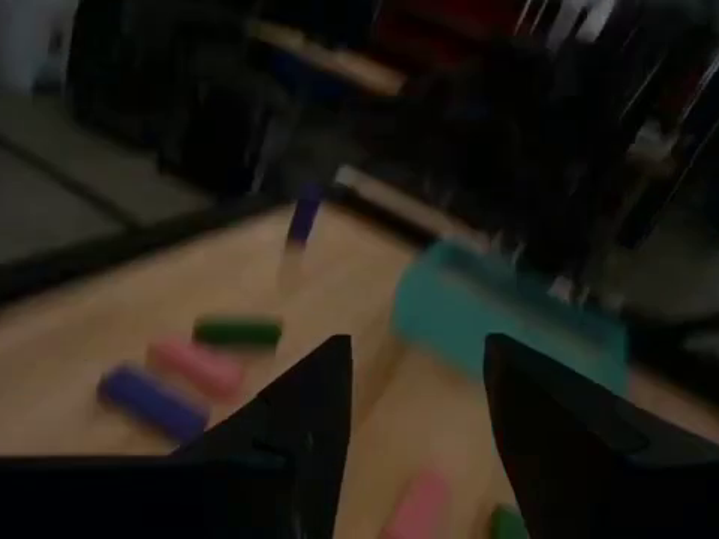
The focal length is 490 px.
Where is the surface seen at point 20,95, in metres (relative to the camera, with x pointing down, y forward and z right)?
(-1.023, 2.884, -1.987)

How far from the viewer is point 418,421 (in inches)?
17.01

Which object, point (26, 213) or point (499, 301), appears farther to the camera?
point (26, 213)

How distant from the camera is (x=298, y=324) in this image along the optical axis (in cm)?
49.5

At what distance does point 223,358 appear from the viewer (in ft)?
1.373

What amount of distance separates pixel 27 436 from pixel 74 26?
11.283 ft

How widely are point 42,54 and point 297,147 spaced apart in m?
1.599

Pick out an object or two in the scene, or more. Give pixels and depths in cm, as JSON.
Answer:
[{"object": "teal tray", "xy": [507, 318], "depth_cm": 64.8}]

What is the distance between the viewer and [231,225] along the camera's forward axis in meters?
0.615

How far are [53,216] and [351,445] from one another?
6.735 feet

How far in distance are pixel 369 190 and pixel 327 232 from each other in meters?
0.200

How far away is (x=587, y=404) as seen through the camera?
70 millimetres

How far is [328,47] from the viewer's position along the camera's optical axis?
3.268 metres

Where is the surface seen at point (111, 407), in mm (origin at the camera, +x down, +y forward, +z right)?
(97, 341, -173)

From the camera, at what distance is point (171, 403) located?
0.343 m

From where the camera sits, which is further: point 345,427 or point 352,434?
point 352,434

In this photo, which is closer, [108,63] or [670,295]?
[108,63]

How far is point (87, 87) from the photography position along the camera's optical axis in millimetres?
2802
